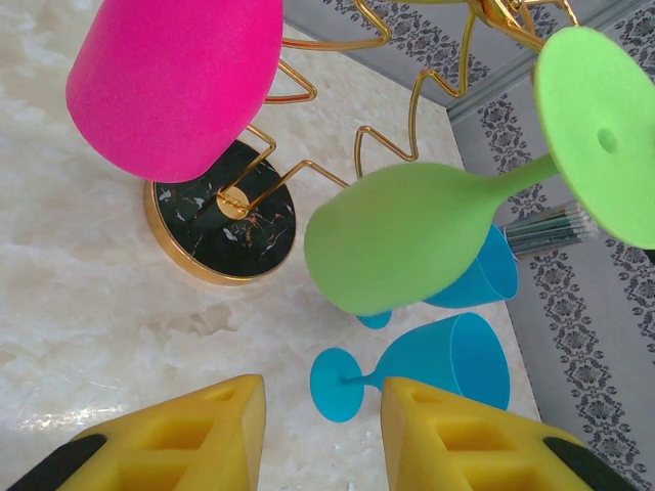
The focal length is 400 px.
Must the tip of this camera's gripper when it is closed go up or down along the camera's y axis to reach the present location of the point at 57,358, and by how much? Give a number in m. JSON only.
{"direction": "down", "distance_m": 0.041}

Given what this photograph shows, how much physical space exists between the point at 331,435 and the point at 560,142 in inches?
14.23

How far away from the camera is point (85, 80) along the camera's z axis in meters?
0.174

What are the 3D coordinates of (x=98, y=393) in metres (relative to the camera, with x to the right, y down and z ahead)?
(-0.157, 0.102, 0.282)

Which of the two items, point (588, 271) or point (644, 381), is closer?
point (644, 381)

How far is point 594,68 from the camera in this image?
0.424ft

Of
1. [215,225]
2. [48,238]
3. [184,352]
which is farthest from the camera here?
[215,225]

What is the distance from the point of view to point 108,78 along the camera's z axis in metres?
0.166

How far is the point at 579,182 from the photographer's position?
0.365ft

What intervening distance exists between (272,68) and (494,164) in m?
0.777

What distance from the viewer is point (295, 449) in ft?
1.202

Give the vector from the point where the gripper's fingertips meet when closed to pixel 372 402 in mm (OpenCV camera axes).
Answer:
(56, 137, 353)

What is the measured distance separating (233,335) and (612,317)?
25.83 inches

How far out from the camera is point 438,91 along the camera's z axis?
2.782 feet

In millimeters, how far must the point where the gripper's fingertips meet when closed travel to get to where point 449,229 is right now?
119

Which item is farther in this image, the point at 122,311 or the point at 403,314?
the point at 403,314

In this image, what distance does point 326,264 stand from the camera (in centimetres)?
23.5

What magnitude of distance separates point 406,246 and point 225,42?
12.1cm

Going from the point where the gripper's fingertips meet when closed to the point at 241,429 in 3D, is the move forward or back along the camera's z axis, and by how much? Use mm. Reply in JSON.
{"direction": "back", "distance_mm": 25}

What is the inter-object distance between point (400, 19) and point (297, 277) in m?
0.495

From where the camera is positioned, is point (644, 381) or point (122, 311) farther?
point (644, 381)

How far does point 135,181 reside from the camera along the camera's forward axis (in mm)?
353

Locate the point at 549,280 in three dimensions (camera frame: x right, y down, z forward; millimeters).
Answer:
(432, 60, 756)

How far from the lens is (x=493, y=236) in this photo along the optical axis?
1.367 feet

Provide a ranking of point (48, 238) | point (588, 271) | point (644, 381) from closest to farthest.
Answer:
point (48, 238) → point (644, 381) → point (588, 271)

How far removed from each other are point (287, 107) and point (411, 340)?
342 mm

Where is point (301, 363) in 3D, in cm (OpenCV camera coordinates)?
(-1.9, 11.5, 40.2)
